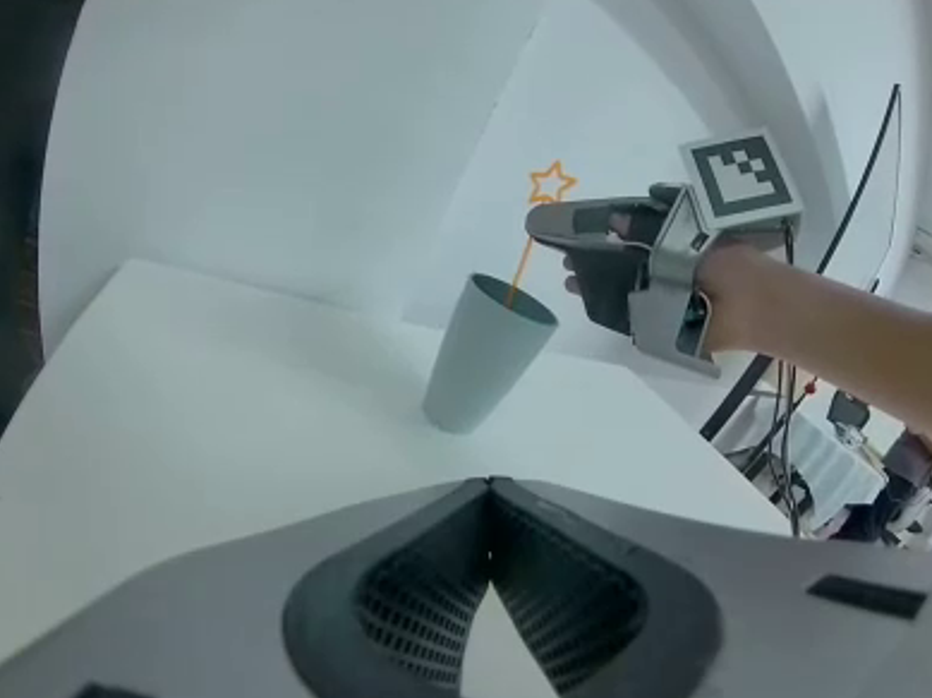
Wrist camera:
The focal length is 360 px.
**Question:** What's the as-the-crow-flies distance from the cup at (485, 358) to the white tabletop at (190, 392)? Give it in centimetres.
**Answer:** Best guess: 20.7cm.

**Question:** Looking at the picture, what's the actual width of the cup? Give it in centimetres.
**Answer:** Around 6.7cm, I'd say.

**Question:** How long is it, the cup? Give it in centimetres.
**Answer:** It's about 13.8cm long.

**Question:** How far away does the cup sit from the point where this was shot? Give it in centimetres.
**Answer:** Depth: 26.3cm.

